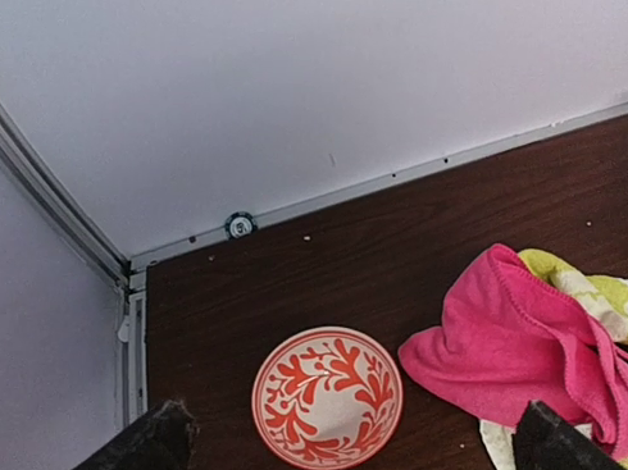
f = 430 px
How far is it from the fingertips to the pink towel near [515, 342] in cm? Answer in JSON.
Answer:
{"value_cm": 22.9}
